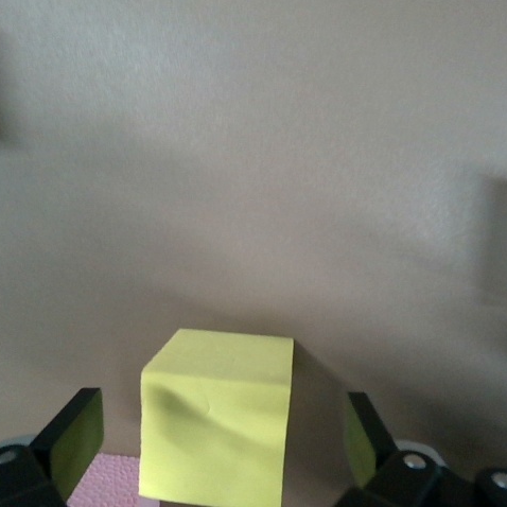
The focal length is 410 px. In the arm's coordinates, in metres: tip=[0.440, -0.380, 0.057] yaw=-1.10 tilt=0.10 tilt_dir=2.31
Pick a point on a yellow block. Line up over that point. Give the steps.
Yellow block: at (214, 417)
Where the gripper would land: (226, 406)
Error right in the picture ≈ -0.005 m
Error up in the picture ≈ -0.005 m
Picture right, in the arm's axes = (cos(yaw), sin(yaw)) = (cos(-1.10), sin(-1.10)) = (0.454, -0.891)
Picture up, in the arm's axes = (-sin(yaw), cos(yaw)) = (0.891, 0.454)
Move = error right · picture right + error up · picture up = -0.005 · (0.454, -0.891) + (-0.005) · (0.891, 0.454) = (-0.007, 0.002) m
Goal = tip + move = (0.440, -0.380) + (-0.007, 0.002) = (0.433, -0.378) m
Length of the move = √((-0.007)² + 0.002²) = 0.007 m
Lined up to begin with (within 0.02 m)? 0.007 < 0.02, so yes
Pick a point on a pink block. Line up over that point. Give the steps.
Pink block: at (109, 481)
Where the gripper would land: (226, 406)
Error right in the picture ≈ -0.073 m
Error up in the picture ≈ -0.066 m
Picture right, in the arm's axes = (cos(yaw), sin(yaw)) = (cos(-1.10), sin(-1.10)) = (0.454, -0.891)
Picture up, in the arm's axes = (-sin(yaw), cos(yaw)) = (0.891, 0.454)
Move = error right · picture right + error up · picture up = -0.073 · (0.454, -0.891) + (-0.066) · (0.891, 0.454) = (-0.092, 0.035) m
Goal = tip + move = (0.440, -0.380) + (-0.092, 0.035) = (0.348, -0.345) m
Length of the move = √((-0.092)² + 0.035²) = 0.098 m
Lined up to begin with (within 0.02 m)? 0.098 ≥ 0.02, so no
